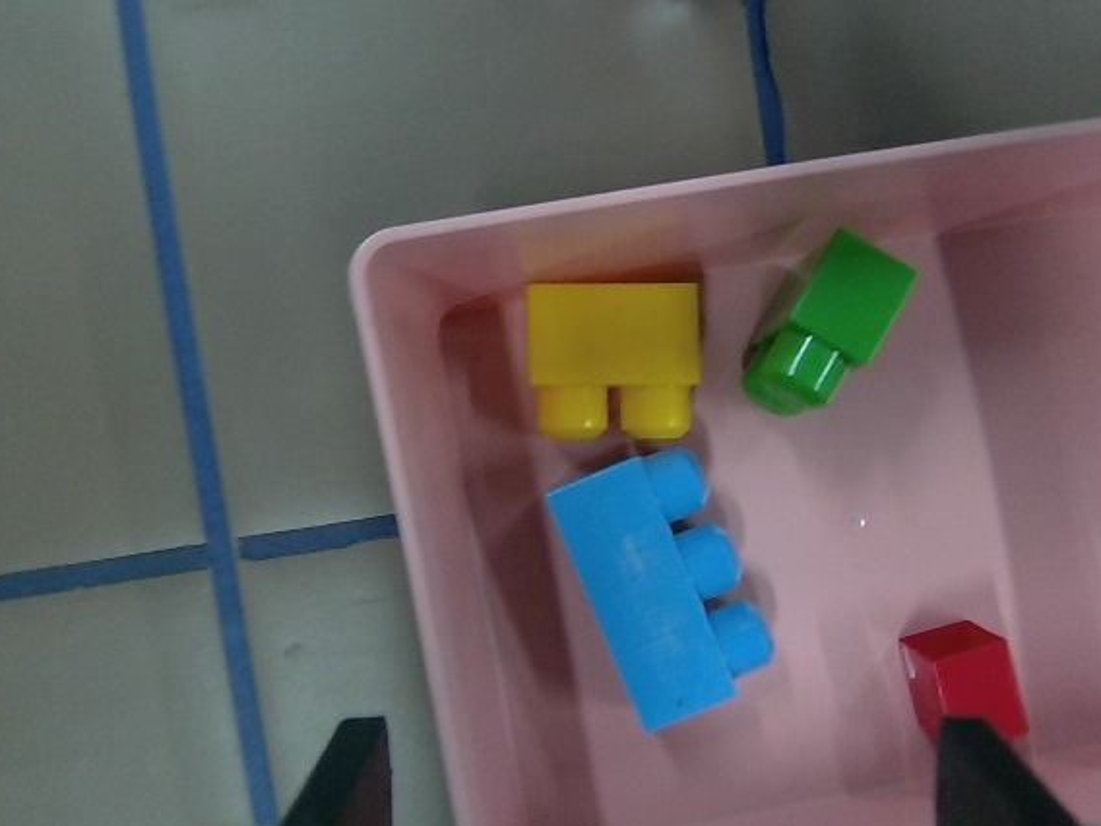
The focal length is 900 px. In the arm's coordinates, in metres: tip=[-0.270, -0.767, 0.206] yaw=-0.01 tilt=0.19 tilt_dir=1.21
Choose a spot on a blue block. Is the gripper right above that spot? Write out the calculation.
Blue block: pixel (648, 576)
Going straight down, the gripper lands at: (608, 596)
Offset right in the image ≈ 0.014 m
Offset up in the image ≈ 0.007 m
Image right, in the arm's axes = (cos(yaw), sin(yaw)) = (cos(-0.01), sin(-0.01)) = (1.000, -0.010)
Image up, in the arm's axes = (-sin(yaw), cos(yaw)) = (0.010, 1.000)
Move = offset right × image right + offset up × image up = 0.014 × (1.000, -0.010) + 0.007 × (0.010, 1.000) = (0.014, 0.007) m
Goal = tip + move = (-0.270, -0.767) + (0.014, 0.007) = (-0.256, -0.760) m
Distance to move = √(0.014² + 0.007²) = 0.016 m
Lined up (within 0.02 m)? 0.016 < 0.02, so yes
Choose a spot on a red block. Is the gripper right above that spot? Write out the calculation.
Red block: pixel (958, 666)
Going straight down, the gripper lands at: (608, 596)
Offset right in the image ≈ 0.129 m
Offset up in the image ≈ -0.029 m
Image right, in the arm's axes = (cos(yaw), sin(yaw)) = (cos(-0.01), sin(-0.01)) = (1.000, -0.010)
Image up, in the arm's axes = (-sin(yaw), cos(yaw)) = (0.010, 1.000)
Move = offset right × image right + offset up × image up = 0.129 × (1.000, -0.010) + (-0.029) × (0.010, 1.000) = (0.129, -0.030) m
Goal = tip + move = (-0.270, -0.767) + (0.129, -0.030) = (-0.141, -0.797) m
Distance to move = √(0.129² + (-0.030)²) = 0.132 m
Lined up (within 0.02 m)? 0.132 ≥ 0.02, so no
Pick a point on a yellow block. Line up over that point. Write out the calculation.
Yellow block: pixel (627, 336)
Going straight down, the gripper lands at: (608, 596)
Offset right in the image ≈ 0.008 m
Offset up in the image ≈ 0.095 m
Image right, in the arm's axes = (cos(yaw), sin(yaw)) = (cos(-0.01), sin(-0.01)) = (1.000, -0.010)
Image up, in the arm's axes = (-sin(yaw), cos(yaw)) = (0.010, 1.000)
Move = offset right × image right + offset up × image up = 0.008 × (1.000, -0.010) + 0.095 × (0.010, 1.000) = (0.009, 0.095) m
Goal = tip + move = (-0.270, -0.767) + (0.009, 0.095) = (-0.261, -0.672) m
Distance to move = √(0.009² + 0.095²) = 0.095 m
Already lined up (within 0.02 m)? 0.095 ≥ 0.02, so no
